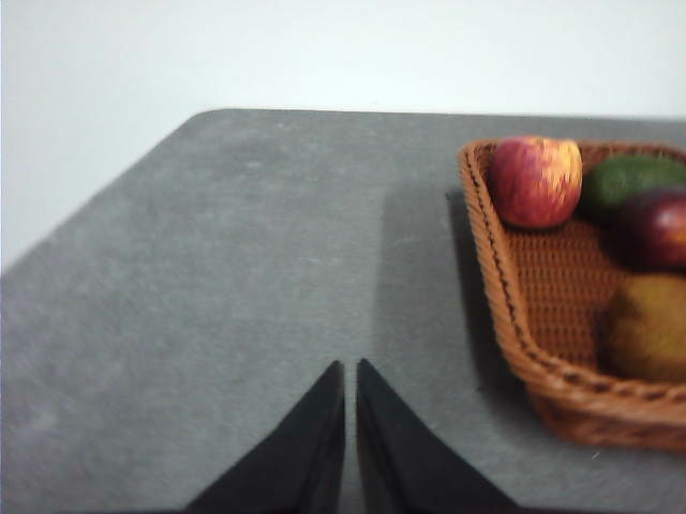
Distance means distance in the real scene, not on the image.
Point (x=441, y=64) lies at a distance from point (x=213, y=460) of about 59 cm.
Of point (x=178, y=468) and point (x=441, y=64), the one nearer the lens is point (x=178, y=468).
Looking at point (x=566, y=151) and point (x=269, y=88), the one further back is point (x=269, y=88).
